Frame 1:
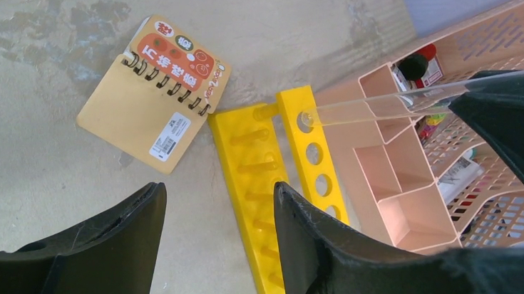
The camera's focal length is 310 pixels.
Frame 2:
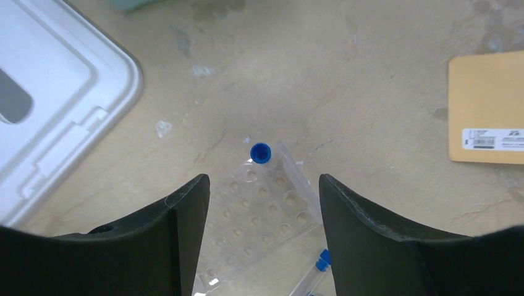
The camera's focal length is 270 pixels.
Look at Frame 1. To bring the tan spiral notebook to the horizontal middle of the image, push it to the right.
